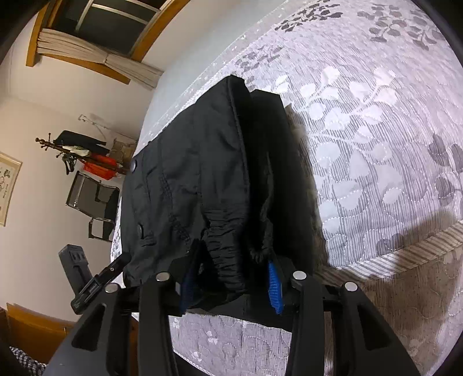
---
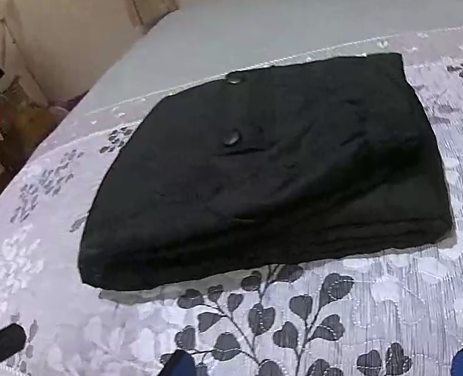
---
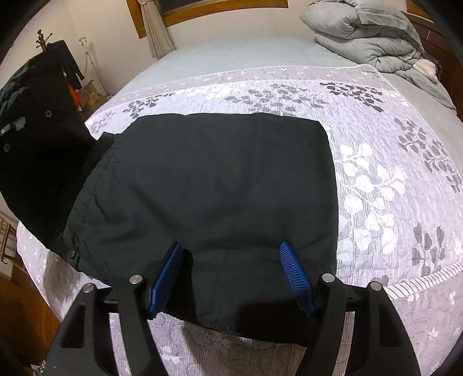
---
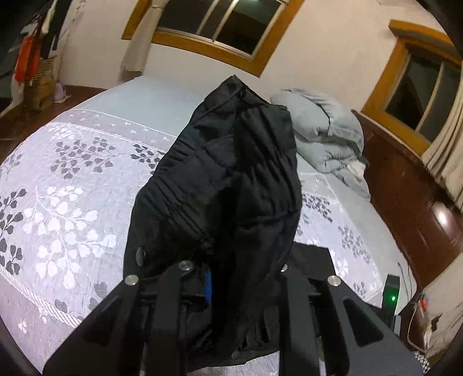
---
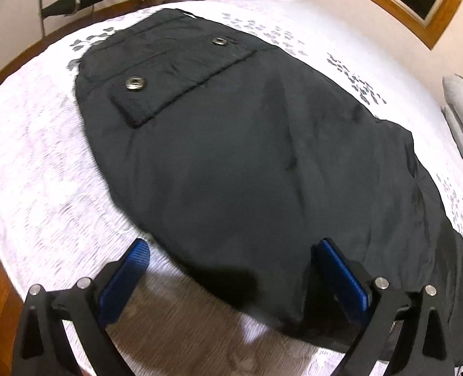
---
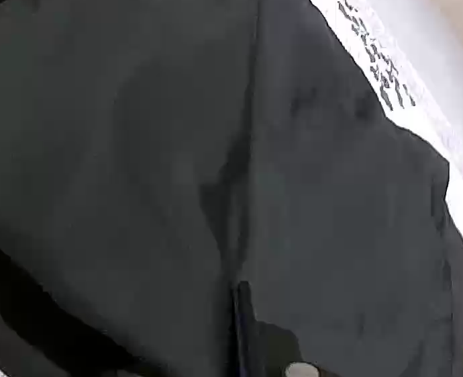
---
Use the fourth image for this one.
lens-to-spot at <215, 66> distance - 161.4 centimeters
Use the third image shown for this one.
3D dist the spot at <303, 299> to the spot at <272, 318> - 4.5 centimeters
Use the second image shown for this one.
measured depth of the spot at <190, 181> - 29.5 centimeters
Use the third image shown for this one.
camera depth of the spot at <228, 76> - 47.2 centimeters
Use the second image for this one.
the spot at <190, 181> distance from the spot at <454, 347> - 23.2 centimeters
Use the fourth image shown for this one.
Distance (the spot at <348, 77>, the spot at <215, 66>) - 166.8 centimeters
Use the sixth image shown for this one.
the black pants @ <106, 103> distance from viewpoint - 12.1 centimeters
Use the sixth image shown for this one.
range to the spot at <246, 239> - 14.3 centimeters
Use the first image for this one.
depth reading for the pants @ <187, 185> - 14.5 centimeters
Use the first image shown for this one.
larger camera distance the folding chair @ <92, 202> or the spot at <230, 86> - the folding chair @ <92, 202>
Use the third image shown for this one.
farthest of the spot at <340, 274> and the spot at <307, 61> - the spot at <307, 61>
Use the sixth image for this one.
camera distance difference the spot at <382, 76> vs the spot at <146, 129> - 34.1 centimeters
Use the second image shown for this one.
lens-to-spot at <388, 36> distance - 59.9 centimeters
